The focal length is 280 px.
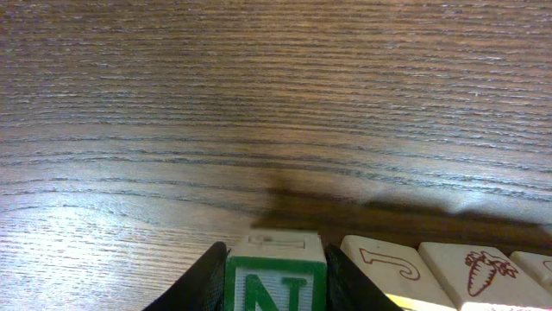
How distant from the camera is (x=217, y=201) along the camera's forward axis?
112mm

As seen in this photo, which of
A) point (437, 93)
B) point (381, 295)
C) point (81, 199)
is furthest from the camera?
point (81, 199)

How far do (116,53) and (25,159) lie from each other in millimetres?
60

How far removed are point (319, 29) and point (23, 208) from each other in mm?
141

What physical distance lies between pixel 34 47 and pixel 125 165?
0.052 m

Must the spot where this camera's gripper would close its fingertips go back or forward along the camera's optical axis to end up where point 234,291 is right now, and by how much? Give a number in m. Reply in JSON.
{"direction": "back", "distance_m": 0.018}

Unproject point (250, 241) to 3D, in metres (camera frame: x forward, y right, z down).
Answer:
(0.094, -0.008, 0.029)

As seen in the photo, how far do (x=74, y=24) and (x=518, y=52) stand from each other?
0.151 meters

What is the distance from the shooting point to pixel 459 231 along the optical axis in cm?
10.8

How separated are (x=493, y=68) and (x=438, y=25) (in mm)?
24

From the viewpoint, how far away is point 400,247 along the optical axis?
0.357 ft

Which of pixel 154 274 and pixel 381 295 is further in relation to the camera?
pixel 154 274

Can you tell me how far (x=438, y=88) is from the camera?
0.311 ft

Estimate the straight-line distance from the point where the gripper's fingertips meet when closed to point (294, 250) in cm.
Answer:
1.3

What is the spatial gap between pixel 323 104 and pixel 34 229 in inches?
5.32

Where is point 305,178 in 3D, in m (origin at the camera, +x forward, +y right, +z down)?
(0.107, 0.012, 0.009)

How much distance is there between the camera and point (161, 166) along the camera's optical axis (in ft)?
0.360

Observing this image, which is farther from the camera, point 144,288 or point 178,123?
point 144,288

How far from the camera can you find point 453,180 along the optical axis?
0.338 ft

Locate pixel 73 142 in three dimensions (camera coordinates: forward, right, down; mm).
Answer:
(110, -79, -5)

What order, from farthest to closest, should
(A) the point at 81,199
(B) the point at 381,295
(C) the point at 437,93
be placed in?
(A) the point at 81,199
(C) the point at 437,93
(B) the point at 381,295

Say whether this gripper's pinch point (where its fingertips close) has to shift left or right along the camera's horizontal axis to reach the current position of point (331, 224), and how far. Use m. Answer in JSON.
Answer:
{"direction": "right", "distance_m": 0.023}

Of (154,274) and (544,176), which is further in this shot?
(154,274)

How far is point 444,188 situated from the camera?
10.4 cm

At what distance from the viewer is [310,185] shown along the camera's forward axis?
0.352 ft

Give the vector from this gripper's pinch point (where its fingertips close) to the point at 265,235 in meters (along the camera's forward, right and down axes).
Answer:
(0.008, -0.003, -0.005)

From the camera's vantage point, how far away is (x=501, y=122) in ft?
0.317
